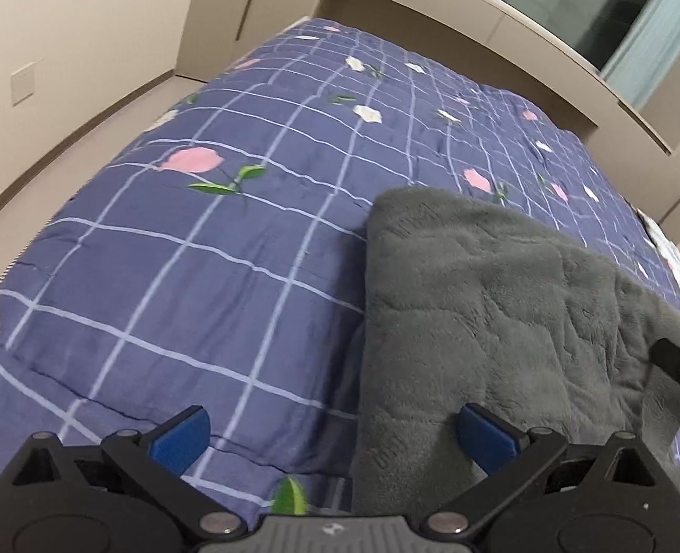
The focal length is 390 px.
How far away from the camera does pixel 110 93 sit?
111.5cm

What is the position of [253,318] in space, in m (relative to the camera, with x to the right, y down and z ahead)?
(-0.046, 0.022, 0.204)

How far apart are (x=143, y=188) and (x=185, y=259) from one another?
0.256 ft

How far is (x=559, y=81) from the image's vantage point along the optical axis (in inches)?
53.40

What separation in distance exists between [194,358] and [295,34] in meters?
0.812

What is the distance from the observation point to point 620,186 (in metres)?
1.604

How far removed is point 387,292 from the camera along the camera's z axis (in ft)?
0.606

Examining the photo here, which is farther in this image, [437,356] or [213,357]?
[213,357]

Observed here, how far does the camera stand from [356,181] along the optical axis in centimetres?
35.0

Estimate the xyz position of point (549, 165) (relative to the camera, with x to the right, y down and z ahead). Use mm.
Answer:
(457, -254, 741)

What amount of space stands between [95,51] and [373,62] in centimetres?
91.5

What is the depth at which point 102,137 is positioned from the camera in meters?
1.102

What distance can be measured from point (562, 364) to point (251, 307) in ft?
0.546

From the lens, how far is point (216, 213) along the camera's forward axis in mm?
245

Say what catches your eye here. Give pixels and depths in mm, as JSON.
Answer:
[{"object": "grey fleece pants", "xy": [488, 309], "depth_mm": 172}, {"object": "blue checked bedspread", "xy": [206, 247], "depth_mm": 220}]

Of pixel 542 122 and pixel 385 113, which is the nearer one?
pixel 385 113

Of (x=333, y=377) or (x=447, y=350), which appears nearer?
(x=447, y=350)

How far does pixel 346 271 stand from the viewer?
258 millimetres
